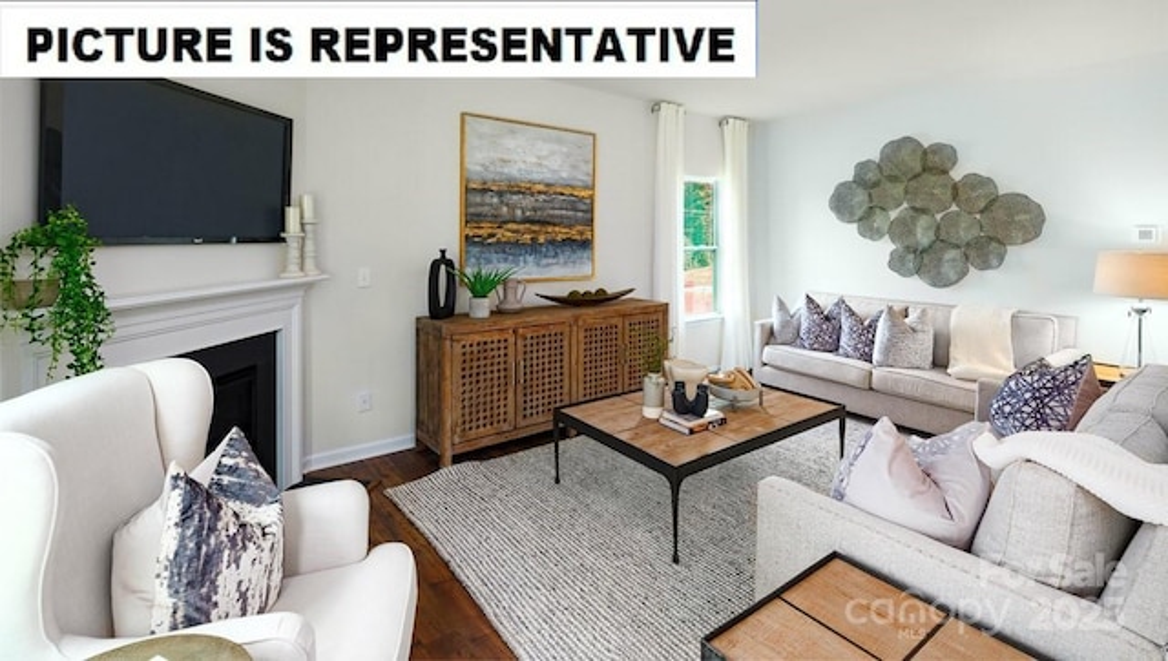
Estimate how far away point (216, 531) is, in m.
1.070
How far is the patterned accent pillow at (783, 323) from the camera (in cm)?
441.0
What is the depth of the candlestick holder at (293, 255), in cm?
260.9
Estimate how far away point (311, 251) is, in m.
2.719
